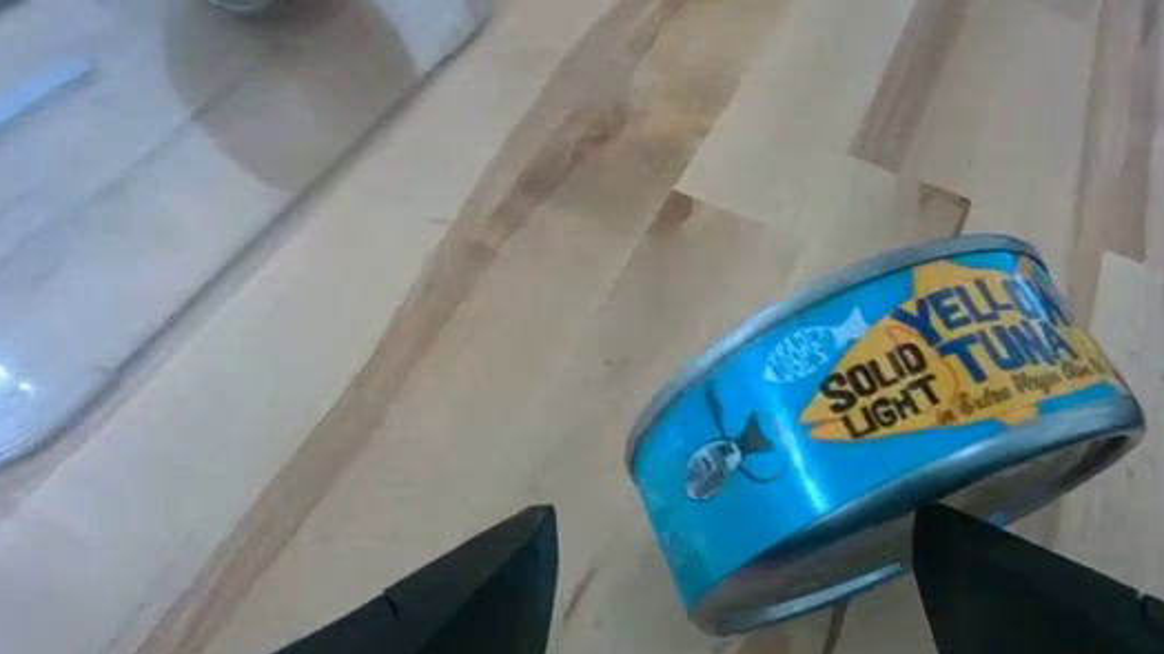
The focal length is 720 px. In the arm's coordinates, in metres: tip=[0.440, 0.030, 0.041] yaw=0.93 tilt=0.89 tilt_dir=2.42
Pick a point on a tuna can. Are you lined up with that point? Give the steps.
Tuna can: at (914, 389)
Going straight down, the gripper lands at: (742, 530)
Offset right in the image ~ 0.019 m
Offset up in the image ~ 0.011 m
Image right, in the arm's axes = (cos(yaw), sin(yaw)) = (cos(0.93), sin(0.93)) = (0.598, 0.802)
Image up, in the arm's axes = (-sin(yaw), cos(yaw)) = (-0.802, 0.598)
Move = offset right * image right + offset up * image up = 0.019 * (0.598, 0.802) + 0.011 * (-0.802, 0.598) = (0.003, 0.022) m
Target = tip + move = (0.440, 0.030) + (0.003, 0.022) = (0.443, 0.052) m
Length of the move = sqrt(0.003**2 + 0.022**2) = 0.022 m
Lined up (within 0.02 m)? 0.022 >= 0.02, so no
